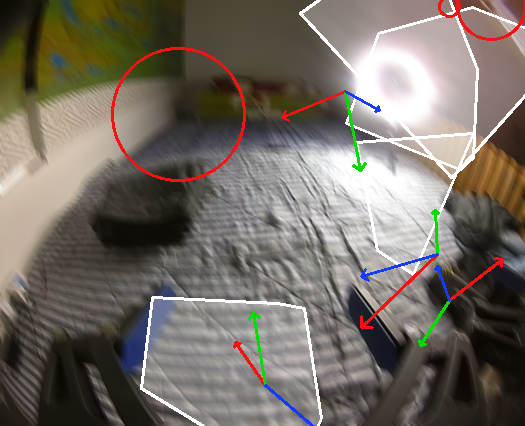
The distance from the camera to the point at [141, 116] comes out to 0.913 m.
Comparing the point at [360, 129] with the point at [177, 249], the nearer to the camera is the point at [177, 249].
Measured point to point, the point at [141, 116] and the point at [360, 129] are 1.289 m apart.
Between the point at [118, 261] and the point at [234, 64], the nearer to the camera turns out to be the point at [118, 261].
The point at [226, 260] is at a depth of 0.355 m.
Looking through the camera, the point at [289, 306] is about 0.286 m away.
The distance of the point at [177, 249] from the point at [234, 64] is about 1.616 m.
